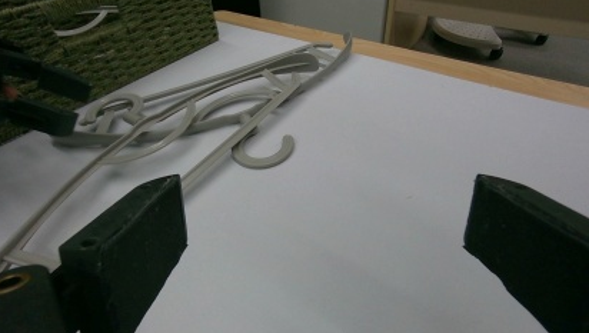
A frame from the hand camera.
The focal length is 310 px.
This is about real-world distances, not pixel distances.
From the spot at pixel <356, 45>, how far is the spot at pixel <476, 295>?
0.426 m
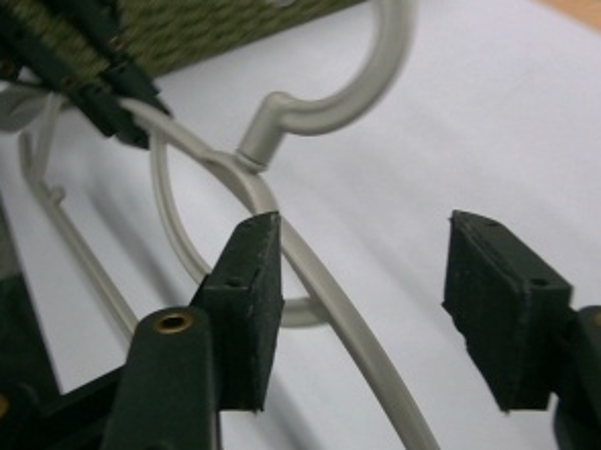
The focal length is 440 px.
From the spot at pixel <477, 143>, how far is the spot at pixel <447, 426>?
0.197 m
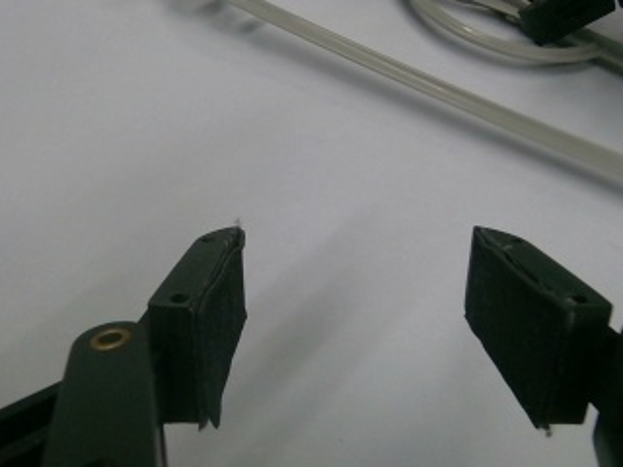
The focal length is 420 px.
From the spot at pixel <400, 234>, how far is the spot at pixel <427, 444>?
0.076 m
